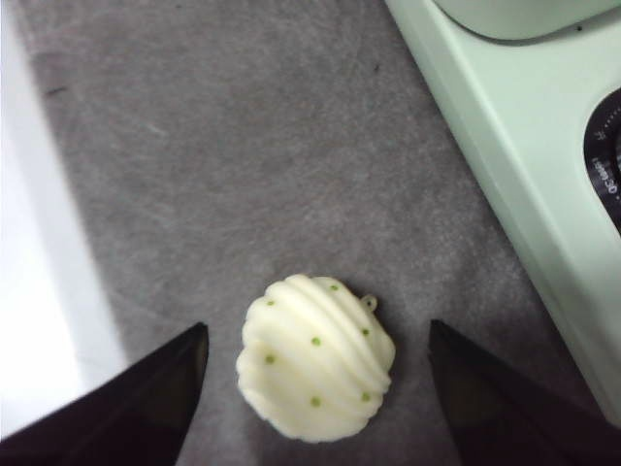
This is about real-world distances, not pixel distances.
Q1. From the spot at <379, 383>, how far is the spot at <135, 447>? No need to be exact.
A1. about 9 centimeters

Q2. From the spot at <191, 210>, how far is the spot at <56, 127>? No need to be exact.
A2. about 7 centimeters

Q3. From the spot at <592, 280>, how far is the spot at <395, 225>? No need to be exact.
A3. about 8 centimeters

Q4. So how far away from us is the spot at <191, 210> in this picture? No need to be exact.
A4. about 18 centimeters

